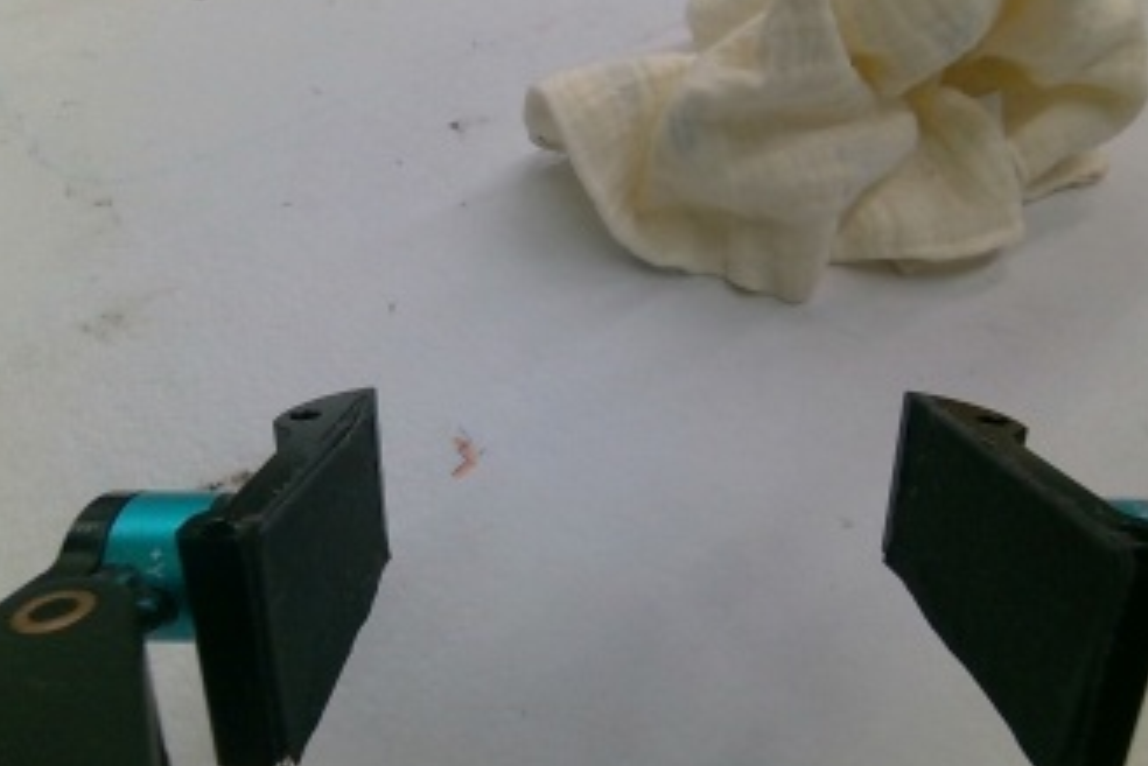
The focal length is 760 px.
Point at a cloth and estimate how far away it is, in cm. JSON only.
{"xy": [869, 113], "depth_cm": 20.0}
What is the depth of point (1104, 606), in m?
0.067
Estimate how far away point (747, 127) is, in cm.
19.7
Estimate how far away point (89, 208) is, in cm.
23.3
